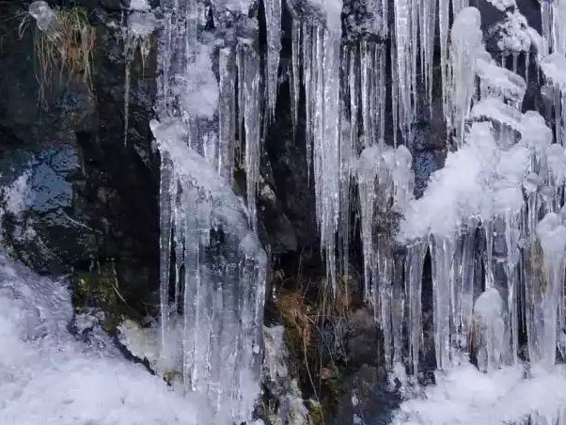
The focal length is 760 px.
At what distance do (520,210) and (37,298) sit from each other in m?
2.79

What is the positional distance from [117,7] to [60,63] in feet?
1.35

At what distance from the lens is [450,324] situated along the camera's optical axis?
4477 millimetres

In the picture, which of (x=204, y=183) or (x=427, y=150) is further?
(x=427, y=150)

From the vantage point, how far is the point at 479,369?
4426 millimetres

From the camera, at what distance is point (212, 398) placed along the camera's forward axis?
12.5 ft

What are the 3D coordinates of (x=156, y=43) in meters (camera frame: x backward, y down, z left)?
(-4.12, -0.87, 0.65)

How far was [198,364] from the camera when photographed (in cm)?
380

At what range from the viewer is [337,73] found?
4301mm

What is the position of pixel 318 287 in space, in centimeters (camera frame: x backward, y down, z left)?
(-445, 44, -21)

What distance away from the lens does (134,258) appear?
419 centimetres

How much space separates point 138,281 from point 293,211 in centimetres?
94

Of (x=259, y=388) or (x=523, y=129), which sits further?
(x=523, y=129)

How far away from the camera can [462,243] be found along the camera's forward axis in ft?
14.7

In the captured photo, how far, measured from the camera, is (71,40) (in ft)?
13.2

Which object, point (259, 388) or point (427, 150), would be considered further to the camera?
point (427, 150)

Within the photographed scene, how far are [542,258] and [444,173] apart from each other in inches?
31.7

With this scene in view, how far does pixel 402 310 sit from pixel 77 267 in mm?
1829

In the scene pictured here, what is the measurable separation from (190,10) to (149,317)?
163 cm

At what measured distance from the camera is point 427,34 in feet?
14.9

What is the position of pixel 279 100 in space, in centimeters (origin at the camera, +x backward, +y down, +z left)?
(-433, -62, 1)
